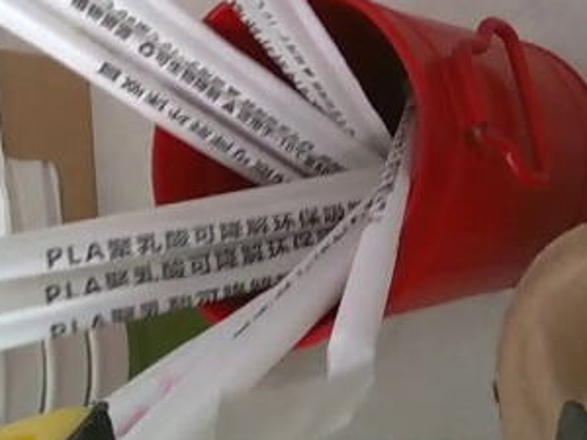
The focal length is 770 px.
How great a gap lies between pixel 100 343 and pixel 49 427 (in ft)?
0.618

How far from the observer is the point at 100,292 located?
0.674 ft

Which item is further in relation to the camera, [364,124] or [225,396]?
[364,124]

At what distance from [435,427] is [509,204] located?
0.135 m

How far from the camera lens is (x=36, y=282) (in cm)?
20.3

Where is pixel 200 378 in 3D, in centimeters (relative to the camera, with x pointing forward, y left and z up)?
(18.3, 2.1, -3.6)

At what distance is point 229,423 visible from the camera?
0.595ft

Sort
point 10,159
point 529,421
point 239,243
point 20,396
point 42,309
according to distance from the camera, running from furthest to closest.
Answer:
point 10,159, point 20,396, point 239,243, point 42,309, point 529,421

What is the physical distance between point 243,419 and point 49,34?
0.110 meters

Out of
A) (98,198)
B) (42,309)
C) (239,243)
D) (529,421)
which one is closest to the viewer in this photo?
(529,421)

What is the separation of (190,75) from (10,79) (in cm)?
24.3

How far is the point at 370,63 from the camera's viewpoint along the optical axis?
0.721 feet

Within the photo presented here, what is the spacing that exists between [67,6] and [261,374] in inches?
4.17

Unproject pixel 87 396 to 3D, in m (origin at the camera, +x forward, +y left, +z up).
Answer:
(0.269, 0.070, -0.059)

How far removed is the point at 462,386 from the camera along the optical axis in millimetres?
294

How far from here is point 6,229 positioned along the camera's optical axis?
15.93 inches

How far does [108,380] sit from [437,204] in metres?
0.150

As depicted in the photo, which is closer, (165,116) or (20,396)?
(165,116)

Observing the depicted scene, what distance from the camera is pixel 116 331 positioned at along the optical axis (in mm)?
276

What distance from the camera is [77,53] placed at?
0.205 metres

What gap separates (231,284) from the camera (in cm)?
21.6

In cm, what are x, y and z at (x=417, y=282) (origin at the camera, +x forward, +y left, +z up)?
(18.9, -3.0, -1.5)
